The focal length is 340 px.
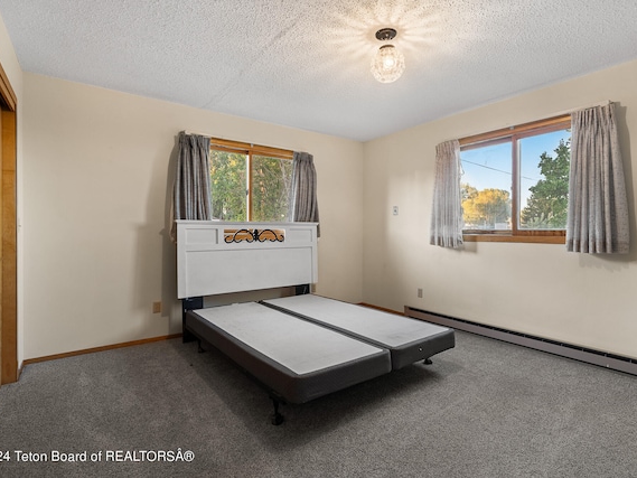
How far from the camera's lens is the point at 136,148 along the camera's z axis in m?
3.41

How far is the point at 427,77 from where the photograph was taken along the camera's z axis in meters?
2.94

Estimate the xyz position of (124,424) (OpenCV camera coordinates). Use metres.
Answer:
(-1.11, 1.07, 1.99)

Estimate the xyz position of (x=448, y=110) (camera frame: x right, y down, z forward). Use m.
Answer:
(1.44, -1.42, 3.74)

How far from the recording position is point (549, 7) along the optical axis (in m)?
2.01

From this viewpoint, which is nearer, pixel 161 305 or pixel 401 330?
pixel 401 330

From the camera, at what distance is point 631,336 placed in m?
2.61

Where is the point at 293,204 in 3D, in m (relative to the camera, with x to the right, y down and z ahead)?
(-0.31, -0.44, 4.32)

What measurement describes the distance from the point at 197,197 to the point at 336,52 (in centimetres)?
196

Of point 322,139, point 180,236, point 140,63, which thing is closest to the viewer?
point 140,63

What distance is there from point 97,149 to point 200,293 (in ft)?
5.41

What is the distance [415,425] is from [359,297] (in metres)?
3.17

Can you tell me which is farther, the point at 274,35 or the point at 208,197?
the point at 208,197

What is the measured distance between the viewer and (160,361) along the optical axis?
9.74 ft

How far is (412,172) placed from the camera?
436 cm

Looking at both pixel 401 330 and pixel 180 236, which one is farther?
pixel 180 236

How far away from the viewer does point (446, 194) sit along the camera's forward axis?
150 inches

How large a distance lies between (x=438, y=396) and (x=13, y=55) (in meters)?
3.89

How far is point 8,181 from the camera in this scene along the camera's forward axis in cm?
254

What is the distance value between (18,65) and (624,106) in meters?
4.80

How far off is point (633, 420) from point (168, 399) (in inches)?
112

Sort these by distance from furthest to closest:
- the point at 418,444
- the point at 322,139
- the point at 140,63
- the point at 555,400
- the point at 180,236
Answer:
the point at 322,139 > the point at 180,236 > the point at 140,63 > the point at 555,400 > the point at 418,444

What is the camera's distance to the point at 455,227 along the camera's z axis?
3761 millimetres
